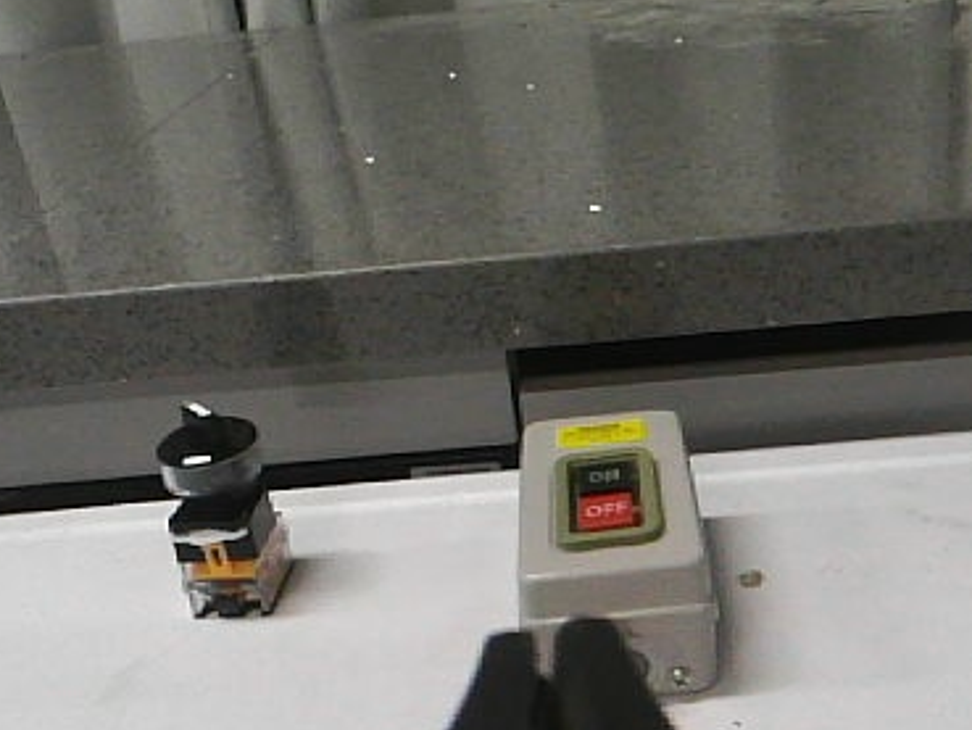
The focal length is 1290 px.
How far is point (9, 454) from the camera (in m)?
0.55
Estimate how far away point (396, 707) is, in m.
0.41
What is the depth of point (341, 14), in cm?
109.0
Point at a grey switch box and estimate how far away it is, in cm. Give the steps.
Location: (609, 512)
Opposite edges: (520, 552), (707, 552)
Size in pixels = 707 - 520 = 187 px
Physical size ≈ 5.6 cm
Depth = focal length × physical size / size in pixels = 1290 × 5.6 / 187 = 38.6 cm
